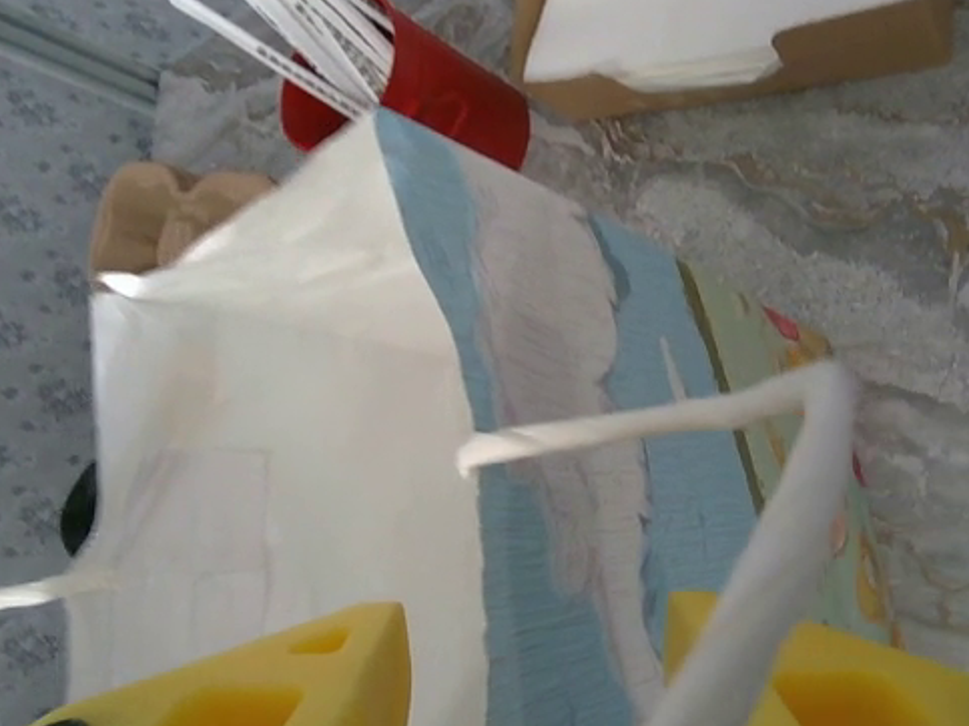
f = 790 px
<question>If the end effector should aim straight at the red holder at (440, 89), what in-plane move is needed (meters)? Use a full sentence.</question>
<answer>To line the gripper up with the red holder at (440, 89), it should move 0.046 m left and 0.013 m up.</answer>
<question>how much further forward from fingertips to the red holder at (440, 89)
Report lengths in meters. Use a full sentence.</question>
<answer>Along the gripper's pointing direction, the red holder at (440, 89) lies ahead of the fingertips by 0.367 m.</answer>
